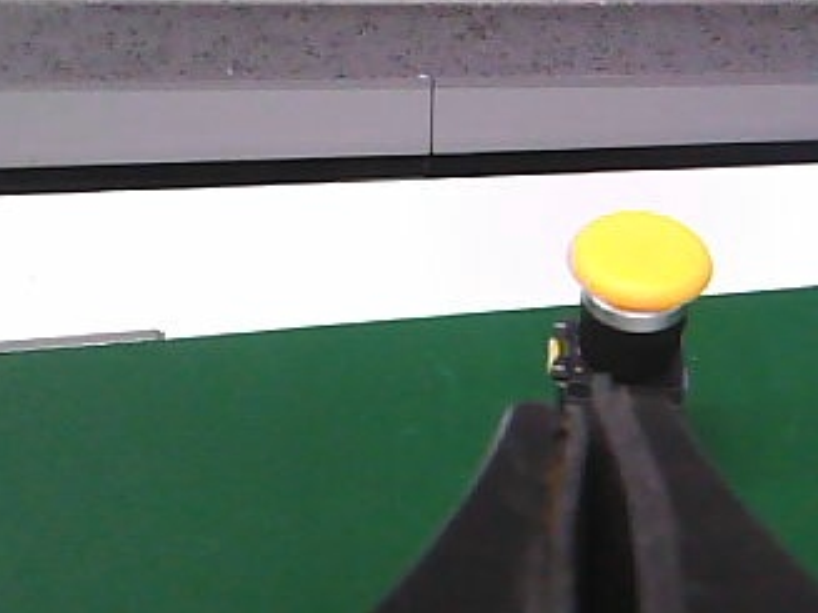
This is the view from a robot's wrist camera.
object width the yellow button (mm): 38
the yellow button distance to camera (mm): 334
